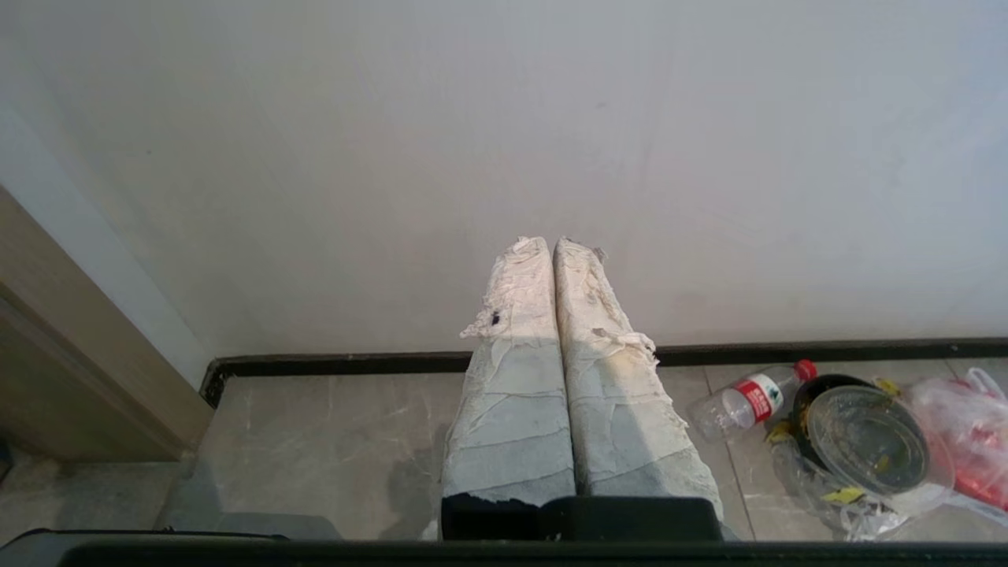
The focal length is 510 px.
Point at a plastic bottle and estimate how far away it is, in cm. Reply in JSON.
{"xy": [740, 406], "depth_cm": 75.6}
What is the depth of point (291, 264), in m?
0.678
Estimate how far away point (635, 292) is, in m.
0.731
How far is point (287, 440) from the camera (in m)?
0.779
